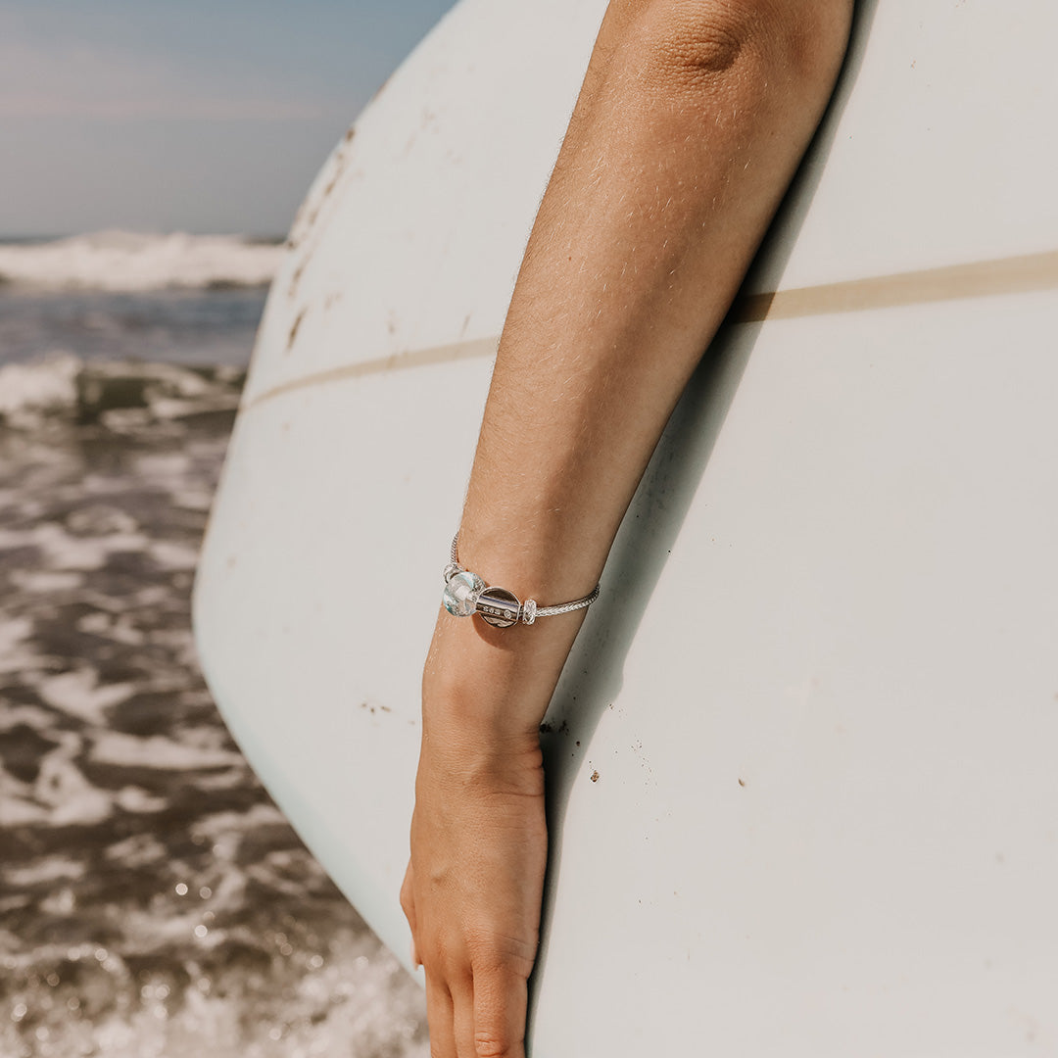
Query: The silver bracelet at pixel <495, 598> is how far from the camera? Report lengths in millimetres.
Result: 631
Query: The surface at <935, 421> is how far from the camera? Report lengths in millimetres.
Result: 545
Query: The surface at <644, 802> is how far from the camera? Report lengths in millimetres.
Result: 625
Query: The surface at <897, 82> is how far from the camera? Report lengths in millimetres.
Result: 588
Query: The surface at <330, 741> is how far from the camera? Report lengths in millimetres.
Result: 880
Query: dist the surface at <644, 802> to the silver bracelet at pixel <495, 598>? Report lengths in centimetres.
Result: 10.2
